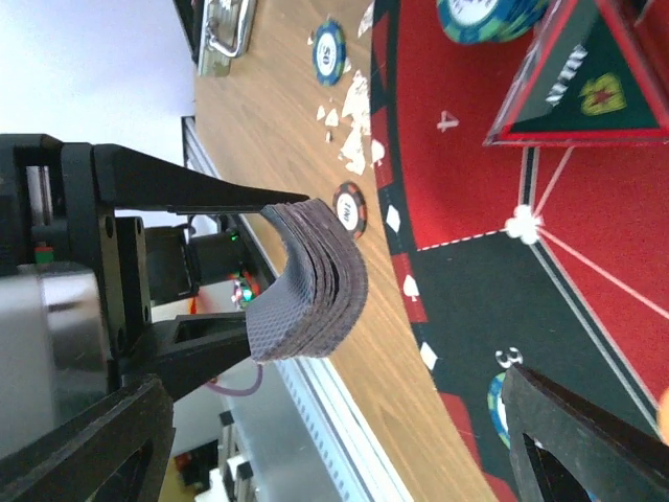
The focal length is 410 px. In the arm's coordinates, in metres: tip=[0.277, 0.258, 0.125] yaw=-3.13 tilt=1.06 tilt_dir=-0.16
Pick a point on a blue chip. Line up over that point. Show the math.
Blue chip: pixel (328, 54)
Going straight down, the gripper lands at: (600, 294)
Gap right in the picture: about -0.192 m
Gap up in the picture: about 0.103 m
Picture right, in the arm's axes = (cos(yaw), sin(yaw)) = (cos(-3.13), sin(-3.13)) = (-1.000, -0.012)
Picture up, in the arm's axes = (-sin(yaw), cos(yaw)) = (0.012, -1.000)
Move = gap right * picture right + gap up * picture up = -0.192 * (-1.000, -0.012) + 0.103 * (0.012, -1.000) = (0.193, -0.101) m
New position = tip + move = (0.277, 0.258) + (0.193, -0.101) = (0.470, 0.157) m
Distance to move = sqrt(0.193^2 + (-0.101)^2) = 0.218 m
Lined up before the move (within 0.02 m)? 0.218 >= 0.02, so no
